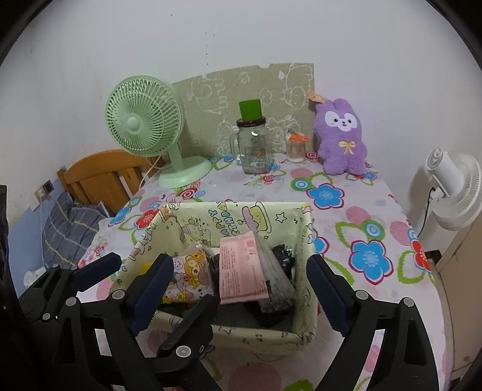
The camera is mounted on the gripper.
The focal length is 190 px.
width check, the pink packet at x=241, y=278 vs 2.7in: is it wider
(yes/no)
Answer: No
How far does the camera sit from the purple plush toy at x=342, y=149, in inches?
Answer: Approximately 15.2in.
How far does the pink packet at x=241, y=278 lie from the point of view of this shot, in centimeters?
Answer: Roughly 15.1cm.
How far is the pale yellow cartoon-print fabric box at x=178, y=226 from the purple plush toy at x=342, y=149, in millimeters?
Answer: Roughly 397mm.
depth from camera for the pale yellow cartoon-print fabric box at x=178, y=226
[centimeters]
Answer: Looks like 26.3cm.
